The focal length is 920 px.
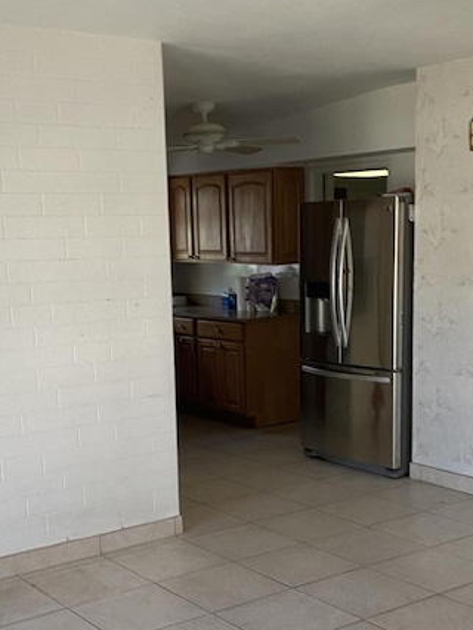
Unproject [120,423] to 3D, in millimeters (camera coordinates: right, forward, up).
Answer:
(-560, 4395, -525)

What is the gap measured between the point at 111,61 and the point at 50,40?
0.30 m

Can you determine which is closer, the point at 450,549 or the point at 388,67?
the point at 450,549

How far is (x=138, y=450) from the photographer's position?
4.46 metres

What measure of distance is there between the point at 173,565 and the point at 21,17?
2442 millimetres

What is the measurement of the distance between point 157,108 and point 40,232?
2.77ft

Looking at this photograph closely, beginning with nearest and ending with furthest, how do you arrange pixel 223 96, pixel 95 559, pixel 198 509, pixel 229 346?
pixel 95 559, pixel 198 509, pixel 223 96, pixel 229 346

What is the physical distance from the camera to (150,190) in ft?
14.6

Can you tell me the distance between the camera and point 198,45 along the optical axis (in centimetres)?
443

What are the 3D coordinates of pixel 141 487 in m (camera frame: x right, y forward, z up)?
(-0.47, 4.49, -0.85)

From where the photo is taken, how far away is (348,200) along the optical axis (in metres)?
5.65

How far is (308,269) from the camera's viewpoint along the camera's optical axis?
19.8ft

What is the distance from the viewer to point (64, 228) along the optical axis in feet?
13.7

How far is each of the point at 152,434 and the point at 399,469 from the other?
6.03 ft

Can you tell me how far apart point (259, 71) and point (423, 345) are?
5.95 feet

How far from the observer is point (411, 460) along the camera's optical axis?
5.63 m

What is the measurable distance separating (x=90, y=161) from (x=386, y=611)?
92.7 inches

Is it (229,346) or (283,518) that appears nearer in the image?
(283,518)

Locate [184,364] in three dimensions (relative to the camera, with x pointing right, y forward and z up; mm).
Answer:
(-441, 7703, -420)

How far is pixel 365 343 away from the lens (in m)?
5.66

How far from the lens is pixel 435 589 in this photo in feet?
12.5

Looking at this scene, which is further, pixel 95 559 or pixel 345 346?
pixel 345 346

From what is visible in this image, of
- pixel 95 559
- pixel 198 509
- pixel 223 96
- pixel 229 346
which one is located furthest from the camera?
pixel 229 346
